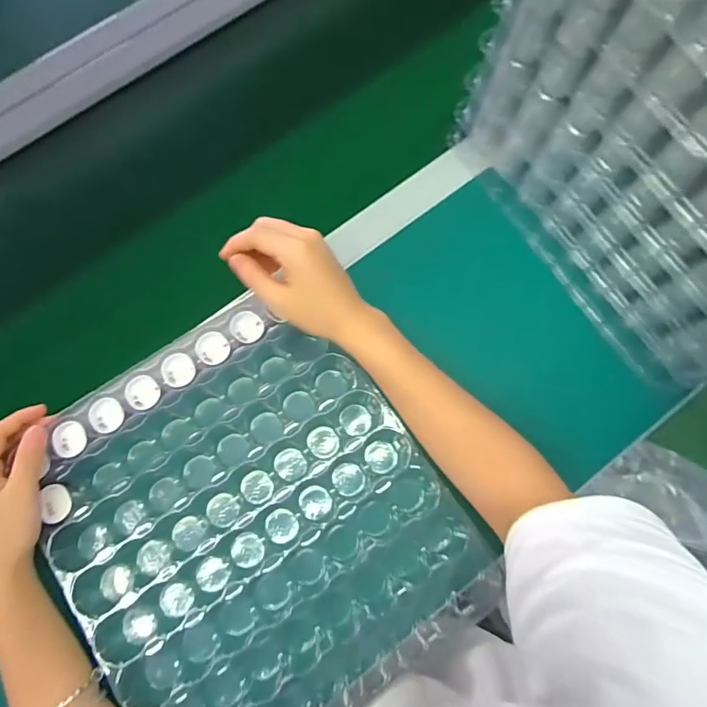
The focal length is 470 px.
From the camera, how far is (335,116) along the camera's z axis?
525 mm

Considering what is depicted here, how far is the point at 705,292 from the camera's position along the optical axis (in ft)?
1.229

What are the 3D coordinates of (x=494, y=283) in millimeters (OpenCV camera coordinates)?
(154, -75, 546)

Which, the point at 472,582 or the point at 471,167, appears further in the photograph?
the point at 471,167

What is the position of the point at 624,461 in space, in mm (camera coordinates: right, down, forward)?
(466, 191, 846)

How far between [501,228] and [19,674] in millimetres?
600

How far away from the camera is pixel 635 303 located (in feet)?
1.447

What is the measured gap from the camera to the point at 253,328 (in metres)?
0.431

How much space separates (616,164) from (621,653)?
34.3 cm

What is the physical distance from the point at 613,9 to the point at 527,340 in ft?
0.940

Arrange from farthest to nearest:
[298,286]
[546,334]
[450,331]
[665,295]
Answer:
[450,331] > [546,334] > [665,295] > [298,286]

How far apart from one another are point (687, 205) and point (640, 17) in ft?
0.401

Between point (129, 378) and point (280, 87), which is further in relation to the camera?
point (280, 87)

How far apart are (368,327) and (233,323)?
12.7 cm

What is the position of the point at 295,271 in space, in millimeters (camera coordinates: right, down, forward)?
(-47, -62, 368)

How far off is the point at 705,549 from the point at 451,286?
0.630 meters

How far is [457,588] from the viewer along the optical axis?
1.307 ft

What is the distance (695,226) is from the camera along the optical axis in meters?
0.351

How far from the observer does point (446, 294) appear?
1.878 ft

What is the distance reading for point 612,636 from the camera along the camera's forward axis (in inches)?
7.94

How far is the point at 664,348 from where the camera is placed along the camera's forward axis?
0.438m

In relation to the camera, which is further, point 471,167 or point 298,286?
point 471,167

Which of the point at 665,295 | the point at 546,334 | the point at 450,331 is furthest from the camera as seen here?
the point at 450,331
